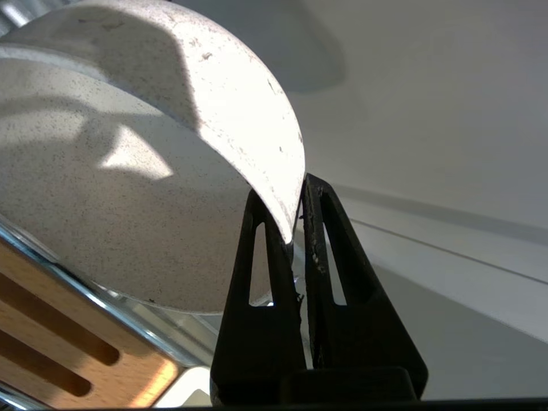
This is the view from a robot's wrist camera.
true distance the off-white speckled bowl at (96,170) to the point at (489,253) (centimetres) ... 32
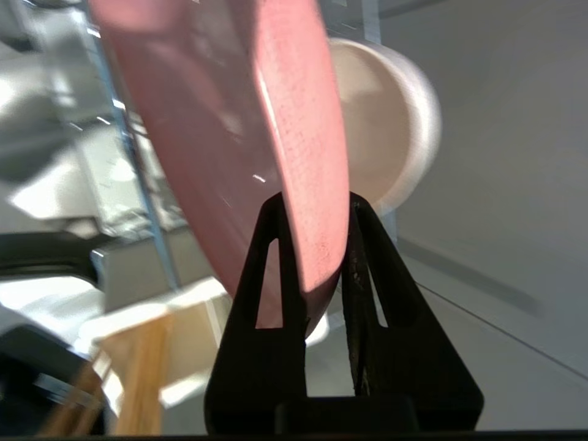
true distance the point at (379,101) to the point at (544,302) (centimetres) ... 25
